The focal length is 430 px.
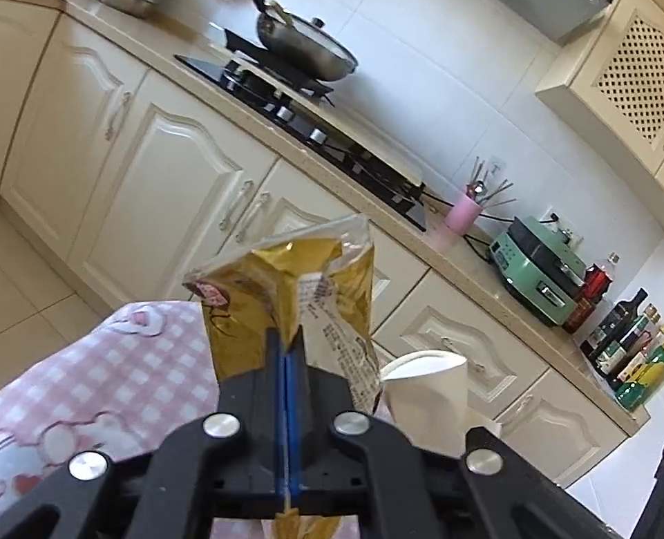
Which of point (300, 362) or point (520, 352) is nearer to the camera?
point (300, 362)

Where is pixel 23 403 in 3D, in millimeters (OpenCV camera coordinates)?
(-200, 96, 219)

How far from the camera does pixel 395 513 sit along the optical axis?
6.1cm

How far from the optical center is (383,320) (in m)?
0.978

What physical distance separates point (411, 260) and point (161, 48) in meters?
0.837

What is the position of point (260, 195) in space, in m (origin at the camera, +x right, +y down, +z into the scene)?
(-0.162, -0.168, 0.942)

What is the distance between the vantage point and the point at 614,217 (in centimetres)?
131.1

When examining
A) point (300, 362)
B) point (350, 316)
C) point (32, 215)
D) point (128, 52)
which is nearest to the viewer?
point (300, 362)

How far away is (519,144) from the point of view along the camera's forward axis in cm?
131.5

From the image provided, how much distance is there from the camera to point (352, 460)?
0.079 m

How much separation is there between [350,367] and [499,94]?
1.419 m

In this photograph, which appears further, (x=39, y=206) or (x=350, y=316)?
(x=39, y=206)

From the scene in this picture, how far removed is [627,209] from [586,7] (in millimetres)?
787

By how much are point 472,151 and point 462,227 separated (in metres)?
0.286

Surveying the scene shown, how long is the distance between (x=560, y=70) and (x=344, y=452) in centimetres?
135.4

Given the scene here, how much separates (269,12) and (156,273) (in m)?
0.769

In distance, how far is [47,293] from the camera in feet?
3.629

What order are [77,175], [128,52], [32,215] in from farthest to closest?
[32,215]
[77,175]
[128,52]

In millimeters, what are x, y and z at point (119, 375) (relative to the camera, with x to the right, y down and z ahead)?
(-162, 86, 293)

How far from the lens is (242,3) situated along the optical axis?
51.96 inches

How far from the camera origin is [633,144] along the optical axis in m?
0.954

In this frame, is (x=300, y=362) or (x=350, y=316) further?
(x=350, y=316)

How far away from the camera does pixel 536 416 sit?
977 mm
